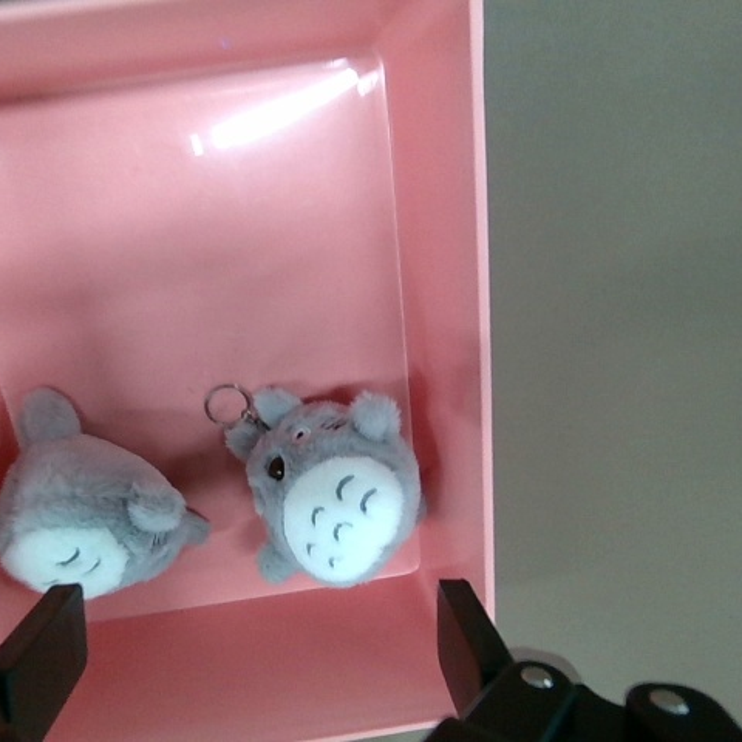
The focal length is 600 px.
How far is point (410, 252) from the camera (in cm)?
28.8
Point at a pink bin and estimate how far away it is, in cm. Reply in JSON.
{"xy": [133, 204], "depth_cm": 29.0}
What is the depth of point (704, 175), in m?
0.302
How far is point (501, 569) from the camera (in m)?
0.380
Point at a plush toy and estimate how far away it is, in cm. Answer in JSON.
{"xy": [85, 513], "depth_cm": 26.5}
